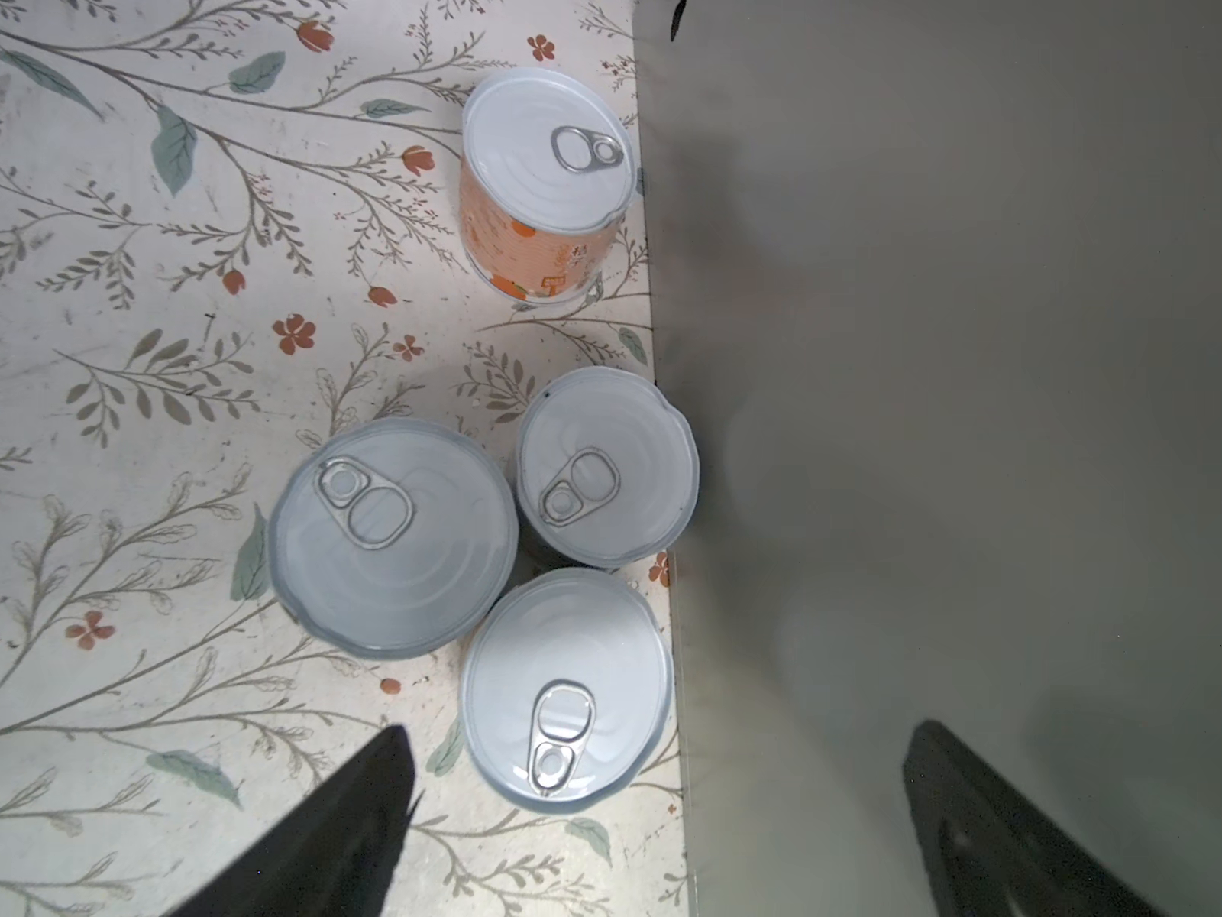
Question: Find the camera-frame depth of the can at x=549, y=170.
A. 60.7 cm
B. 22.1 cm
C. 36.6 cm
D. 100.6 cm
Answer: B

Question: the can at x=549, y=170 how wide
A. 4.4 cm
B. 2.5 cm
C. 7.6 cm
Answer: C

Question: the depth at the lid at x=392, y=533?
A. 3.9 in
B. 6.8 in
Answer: B

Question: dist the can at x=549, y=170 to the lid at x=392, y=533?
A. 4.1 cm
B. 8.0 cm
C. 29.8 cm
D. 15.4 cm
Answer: D

